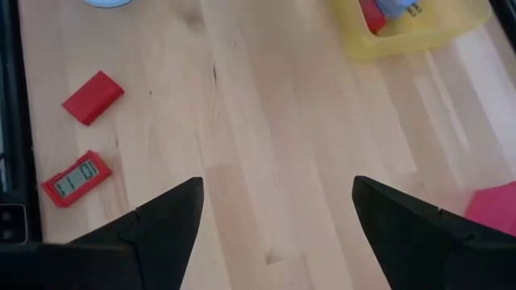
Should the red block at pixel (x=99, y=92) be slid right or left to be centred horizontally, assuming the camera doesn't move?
right
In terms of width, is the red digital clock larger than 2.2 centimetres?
yes
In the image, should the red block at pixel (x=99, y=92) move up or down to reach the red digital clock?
down
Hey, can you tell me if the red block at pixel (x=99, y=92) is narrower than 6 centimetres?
yes
